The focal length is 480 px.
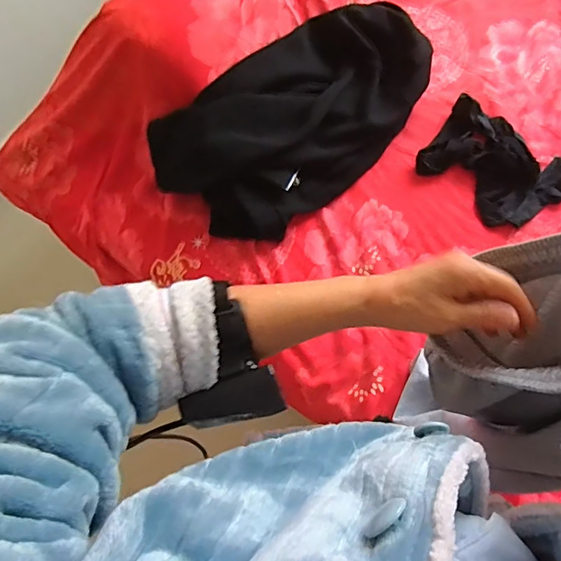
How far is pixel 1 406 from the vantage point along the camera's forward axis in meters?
0.25

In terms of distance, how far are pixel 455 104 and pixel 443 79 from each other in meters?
0.10

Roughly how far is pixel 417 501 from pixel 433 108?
103.5cm

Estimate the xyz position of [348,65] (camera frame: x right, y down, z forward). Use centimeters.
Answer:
(15.0, -46.0, 101.3)

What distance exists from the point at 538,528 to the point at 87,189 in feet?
3.60

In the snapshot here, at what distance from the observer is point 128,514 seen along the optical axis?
227 mm

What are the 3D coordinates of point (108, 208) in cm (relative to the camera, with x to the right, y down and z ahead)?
(-37.3, -16.1, 113.6)

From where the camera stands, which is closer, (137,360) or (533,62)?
(137,360)

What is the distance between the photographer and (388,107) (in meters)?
1.00

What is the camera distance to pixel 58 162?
3.878 ft

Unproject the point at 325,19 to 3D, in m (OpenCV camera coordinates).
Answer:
(0.103, -0.565, 1.034)

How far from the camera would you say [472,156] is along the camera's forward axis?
0.97 m

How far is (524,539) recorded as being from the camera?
1.003 ft

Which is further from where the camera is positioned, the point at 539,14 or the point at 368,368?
the point at 539,14

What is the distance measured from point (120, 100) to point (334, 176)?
47.3 centimetres

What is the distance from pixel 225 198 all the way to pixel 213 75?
251 millimetres

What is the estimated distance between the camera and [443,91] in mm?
1077

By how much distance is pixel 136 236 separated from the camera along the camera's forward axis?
1107 millimetres

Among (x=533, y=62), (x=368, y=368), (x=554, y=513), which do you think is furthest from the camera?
(x=533, y=62)

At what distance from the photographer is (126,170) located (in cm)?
110.7

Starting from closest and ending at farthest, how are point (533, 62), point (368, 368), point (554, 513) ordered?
1. point (554, 513)
2. point (368, 368)
3. point (533, 62)

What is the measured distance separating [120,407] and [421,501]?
19.0 cm
